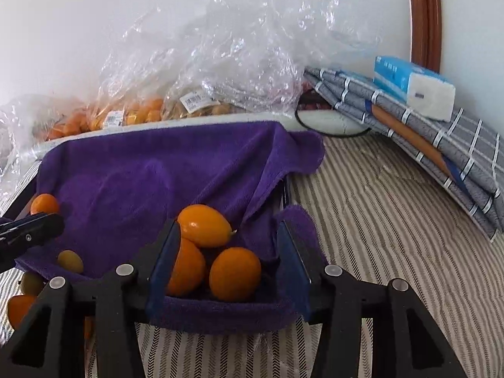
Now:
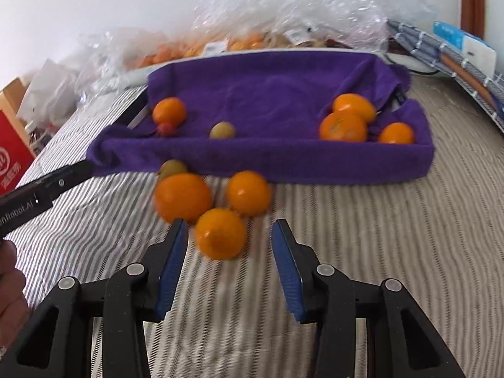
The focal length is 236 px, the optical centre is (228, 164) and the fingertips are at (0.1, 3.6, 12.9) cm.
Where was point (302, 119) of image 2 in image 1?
[153, 231]
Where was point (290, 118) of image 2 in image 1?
[142, 228]
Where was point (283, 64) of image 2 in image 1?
[166, 144]
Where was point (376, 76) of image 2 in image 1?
[268, 156]
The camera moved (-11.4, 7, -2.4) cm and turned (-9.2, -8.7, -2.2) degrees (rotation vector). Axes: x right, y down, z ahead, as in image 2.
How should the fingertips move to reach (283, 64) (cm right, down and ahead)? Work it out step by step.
In image 1: (166, 144)
Lens distortion: too large to triangulate
Estimated depth ≈ 31.1 cm
Right of the camera ≈ 7.9 cm
Down from the camera ≈ -14.3 cm
Offset = (right, down, depth) − fingertips = (7.9, -14.3, 31.1) − (0.1, 3.6, 12.9) = (7.8, -17.9, 18.2) cm
Between the fingers? no
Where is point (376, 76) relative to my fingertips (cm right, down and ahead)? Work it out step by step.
In image 1: (268, 156)
Lens distortion: too large to triangulate
Estimated depth ≈ 24.4 cm
Right of the camera ≈ 18.9 cm
Down from the camera ≈ -11.3 cm
Offset = (right, down, depth) − fingertips = (18.9, -11.3, 24.4) − (0.1, 3.6, 12.9) = (18.8, -14.9, 11.5) cm
Between the fingers? no
